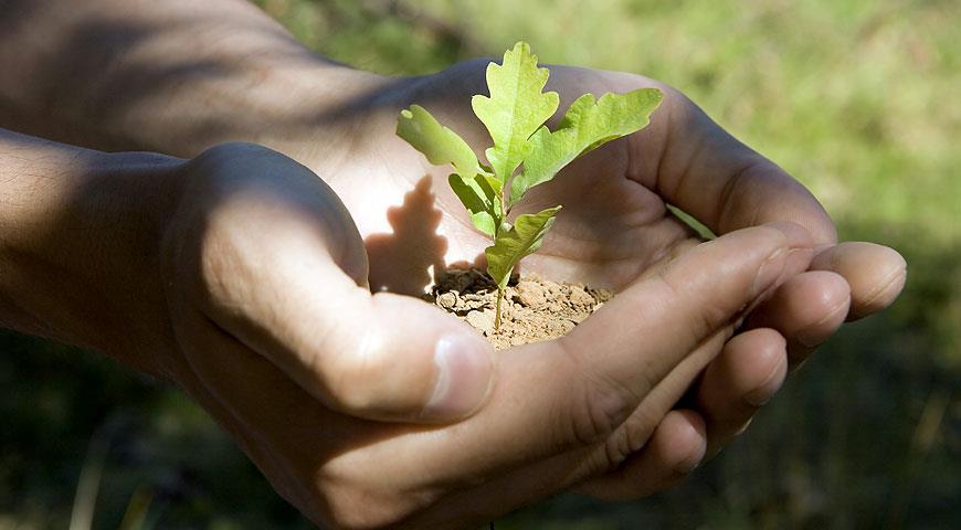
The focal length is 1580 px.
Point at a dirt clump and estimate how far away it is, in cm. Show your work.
Position in the image: (519, 306)
Endpoints: (424, 295), (612, 297)
Apparent span = sqrt((612 - 424)^2 + (297 - 295)^2) = 188 px
Physical span: about 5.4 cm
Distance from the camera = focal length * physical span / apparent span = 1580 * 5.4 / 188 = 45.4 cm
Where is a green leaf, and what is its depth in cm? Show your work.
Position in the image: (583, 134)
Endpoints: (510, 186), (656, 88)
Apparent span = sqrt((656 - 510)^2 + (186 - 88)^2) = 176 px
Physical span: about 4.7 cm
Distance from the camera = focal length * physical span / apparent span = 1580 * 4.7 / 176 = 42.2 cm
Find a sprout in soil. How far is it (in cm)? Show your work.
Position in the image: (520, 150)
Endpoints: (465, 205), (655, 88)
Apparent span = sqrt((655 - 465)^2 + (205 - 88)^2) = 223 px
Physical span: about 6.1 cm
Distance from the camera = focal length * physical span / apparent span = 1580 * 6.1 / 223 = 43.2 cm
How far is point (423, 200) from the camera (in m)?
0.479
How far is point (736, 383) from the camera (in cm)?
41.5
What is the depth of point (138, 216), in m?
0.399
